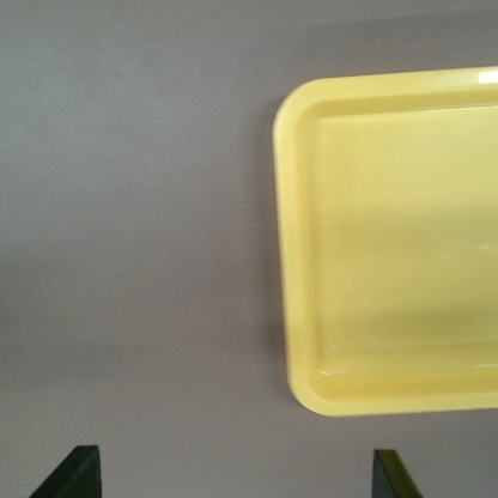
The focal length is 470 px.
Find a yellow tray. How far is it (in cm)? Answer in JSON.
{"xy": [466, 208], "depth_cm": 37.0}
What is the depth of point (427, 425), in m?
0.427
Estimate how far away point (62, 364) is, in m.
0.419
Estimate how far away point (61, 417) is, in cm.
43.4
